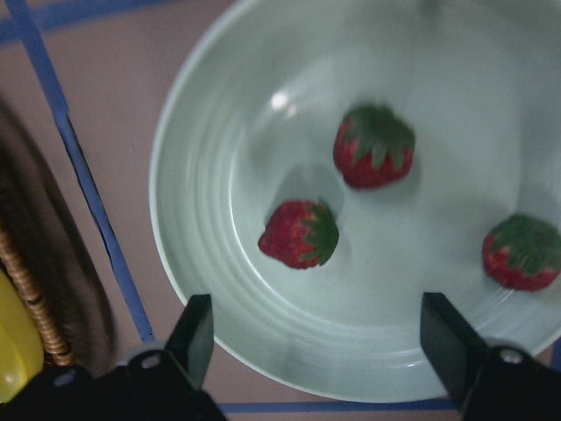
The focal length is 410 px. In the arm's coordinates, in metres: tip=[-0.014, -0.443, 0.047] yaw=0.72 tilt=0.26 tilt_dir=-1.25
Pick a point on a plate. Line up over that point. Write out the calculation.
Plate: at (468, 70)
Going straight down, the gripper lands at: (321, 262)
Offset right in the image ≈ 0.054 m
Offset up in the image ≈ 0.083 m
Image right, in the arm's axes = (cos(yaw), sin(yaw)) = (cos(0.72), sin(0.72)) = (0.752, 0.659)
Image up, in the arm's axes = (-sin(yaw), cos(yaw)) = (-0.659, 0.752)
Move = offset right × image right + offset up × image up = 0.054 × (0.752, 0.659) + 0.083 × (-0.659, 0.752) = (-0.014, 0.098) m
Target = tip + move = (-0.014, -0.443) + (-0.014, 0.098) = (-0.028, -0.345) m
Distance to move = √((-0.014)² + 0.098²) = 0.099 m
Lined up already (within 0.02 m)? 0.099 ≥ 0.02, so no
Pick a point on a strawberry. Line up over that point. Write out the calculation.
Strawberry: at (301, 236)
Going straight down, the gripper lands at: (321, 262)
Offset right in the image ≈ -0.008 m
Offset up in the image ≈ 0.015 m
Image right, in the arm's axes = (cos(yaw), sin(yaw)) = (cos(0.72), sin(0.72)) = (0.752, 0.659)
Image up, in the arm's axes = (-sin(yaw), cos(yaw)) = (-0.659, 0.752)
Move = offset right × image right + offset up × image up = -0.008 × (0.752, 0.659) + 0.015 × (-0.659, 0.752) = (-0.016, 0.006) m
Target = tip + move = (-0.014, -0.443) + (-0.016, 0.006) = (-0.030, -0.437) m
Distance to move = √((-0.016)² + 0.006²) = 0.017 m
Lined up already (within 0.02 m)? 0.017 < 0.02, so yes
